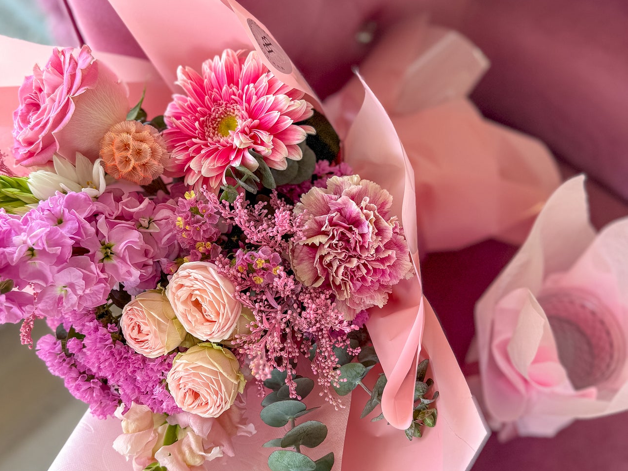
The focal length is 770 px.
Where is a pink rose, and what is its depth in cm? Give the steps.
Position in the image: (65, 109)
Opposite edges: (15, 160), (106, 67)
Apparent span = √((106 − 15)² + (160 − 67)²) = 130 px
Physical span ≈ 8.0 cm
Distance from the camera = focal length × physical span / apparent span = 770 × 8.0 / 130 = 47.4 cm
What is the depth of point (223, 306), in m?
0.445
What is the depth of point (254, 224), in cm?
48.1
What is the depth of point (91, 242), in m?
0.440
